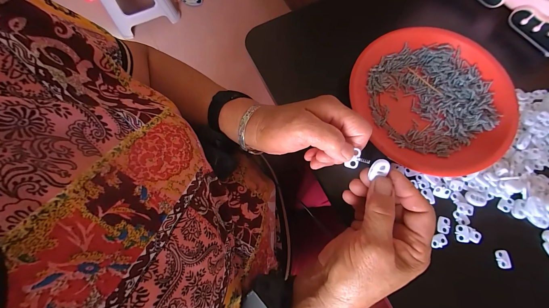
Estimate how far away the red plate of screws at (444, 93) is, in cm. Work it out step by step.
Edges: (350, 103), (518, 103)
Real size ≈ 21.2 cm
Apparent size = 518 - 350 = 168 px
Focal length ≈ 240 px
Distance from the camera = focal length × real size / apparent size = 240 × 21.2 / 168 = 30.3 cm
